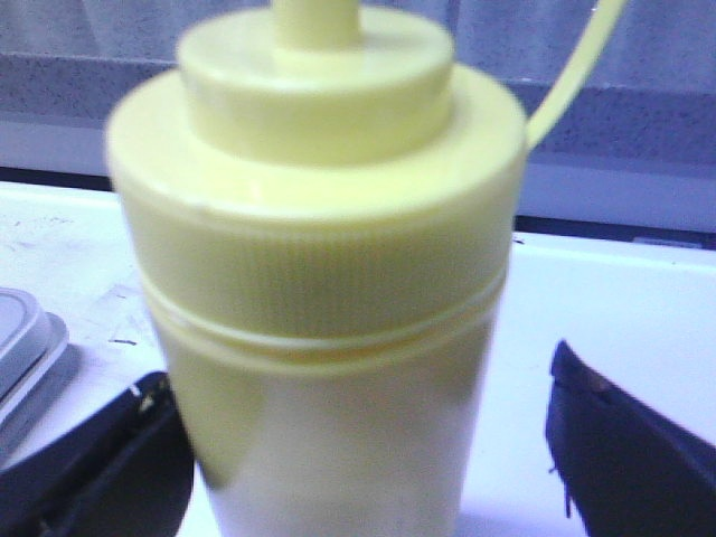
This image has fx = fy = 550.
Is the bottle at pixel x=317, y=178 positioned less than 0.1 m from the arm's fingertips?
Yes.
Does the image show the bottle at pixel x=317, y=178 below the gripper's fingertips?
No.
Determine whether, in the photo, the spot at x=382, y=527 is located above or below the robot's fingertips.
Below.
